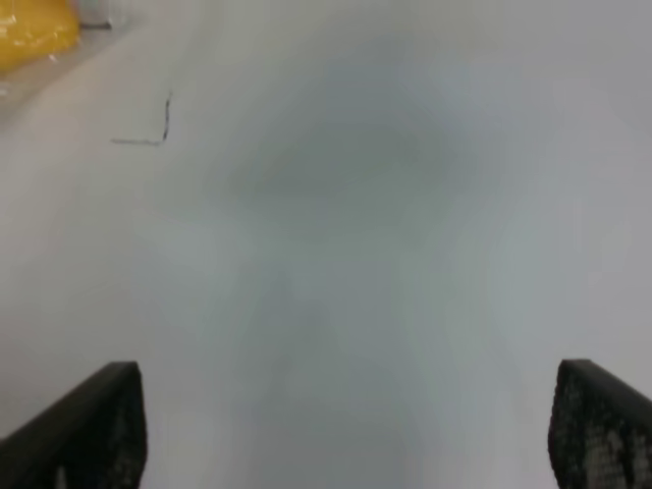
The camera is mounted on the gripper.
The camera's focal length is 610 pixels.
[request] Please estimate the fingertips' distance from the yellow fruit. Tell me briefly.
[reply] The distance separating the yellow fruit from the fingertips is 38.5 cm.
